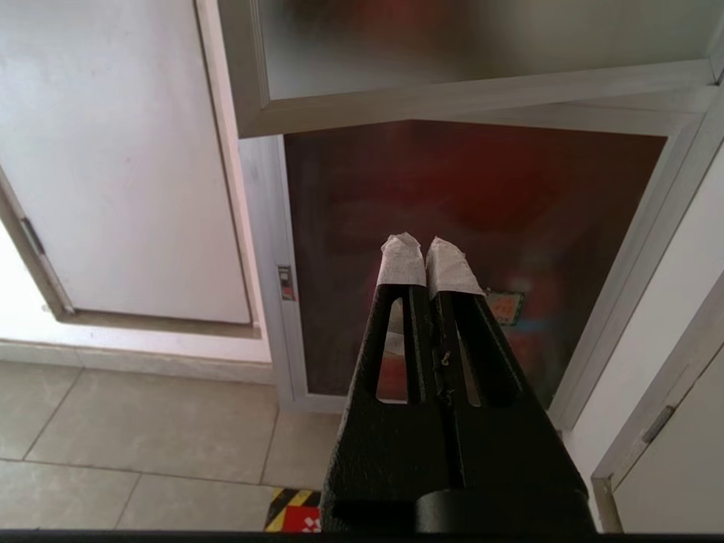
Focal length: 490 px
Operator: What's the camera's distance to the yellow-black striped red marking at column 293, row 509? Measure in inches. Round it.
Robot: 46 in or so.
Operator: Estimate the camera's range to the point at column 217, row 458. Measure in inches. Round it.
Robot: Maybe 49 in.
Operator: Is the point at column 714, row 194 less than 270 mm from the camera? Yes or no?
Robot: no
